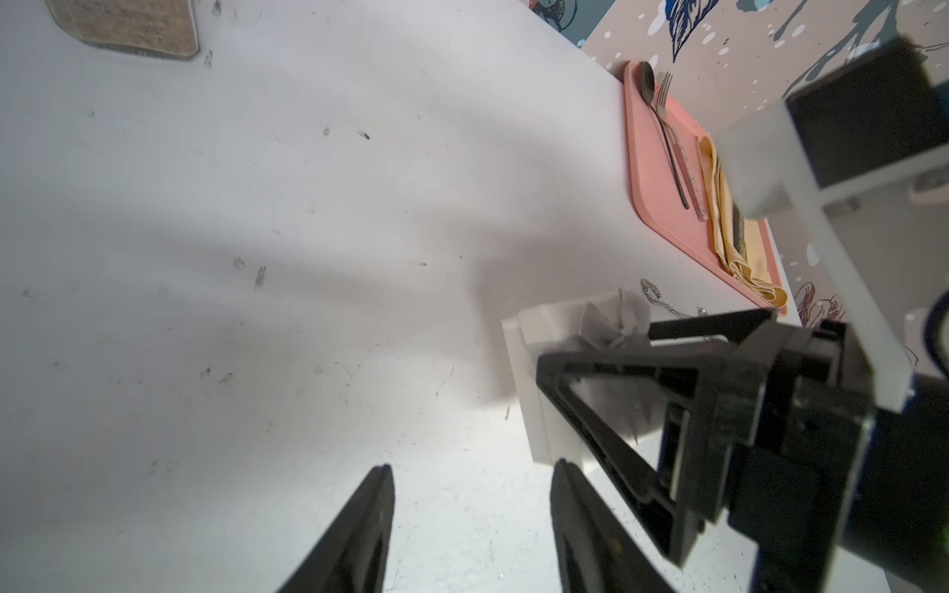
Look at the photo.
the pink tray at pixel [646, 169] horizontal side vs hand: Right.
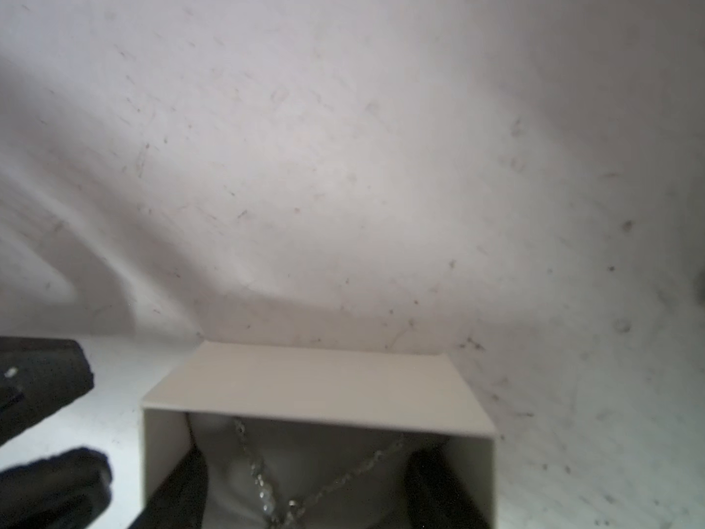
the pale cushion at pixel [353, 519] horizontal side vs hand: Right.
